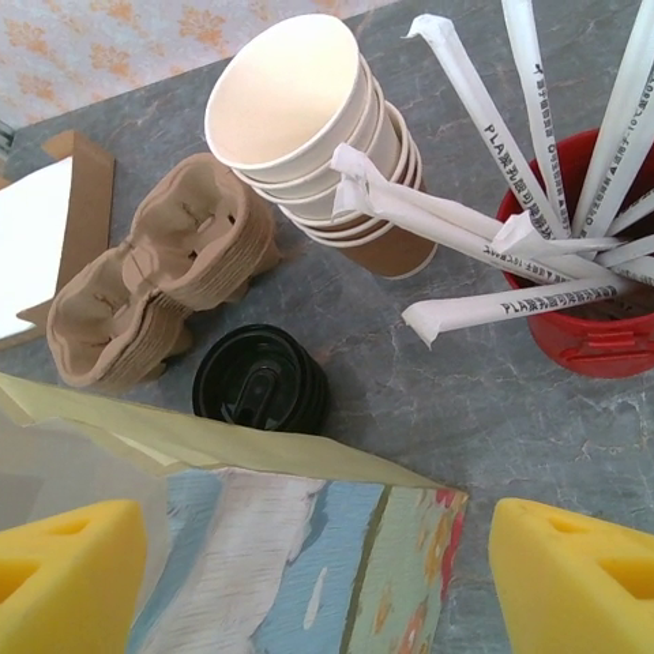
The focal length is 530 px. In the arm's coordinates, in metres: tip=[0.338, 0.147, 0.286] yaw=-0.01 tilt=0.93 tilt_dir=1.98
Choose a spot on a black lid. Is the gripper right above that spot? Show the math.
Black lid: pixel (259, 380)
Going straight down, the gripper lands at: (533, 527)
Offset right in the picture ≈ -0.166 m
Offset up in the picture ≈ 0.100 m
Picture right, in the arm's axes = (cos(yaw), sin(yaw)) = (cos(-0.01), sin(-0.01)) = (1.000, -0.010)
Picture up, in the arm's axes = (-sin(yaw), cos(yaw)) = (0.010, 1.000)
Move = offset right · picture right + offset up · picture up = -0.166 · (1.000, -0.010) + 0.100 · (0.010, 1.000) = (-0.165, 0.102) m
Target = tip + move = (0.338, 0.147) + (-0.165, 0.102) = (0.173, 0.249) m
Distance to move = √((-0.165)² + 0.102²) = 0.194 m
Lined up (within 0.02 m)? 0.194 ≥ 0.02, so no
